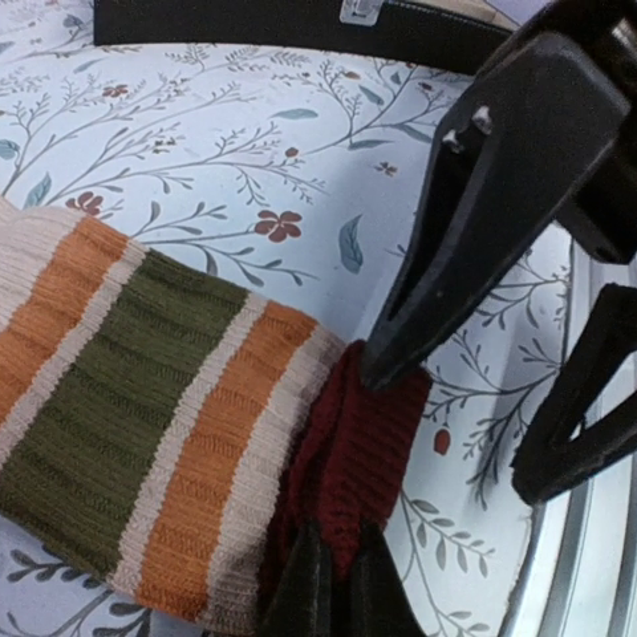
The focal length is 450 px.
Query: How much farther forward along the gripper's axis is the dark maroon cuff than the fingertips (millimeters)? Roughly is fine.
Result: Approx. 11 millimeters.
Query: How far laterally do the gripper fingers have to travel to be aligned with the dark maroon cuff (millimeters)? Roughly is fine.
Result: Best guess: 5 millimeters to the right.
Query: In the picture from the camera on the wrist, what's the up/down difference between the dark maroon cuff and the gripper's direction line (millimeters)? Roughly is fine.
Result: 18 millimeters up in the wrist view.
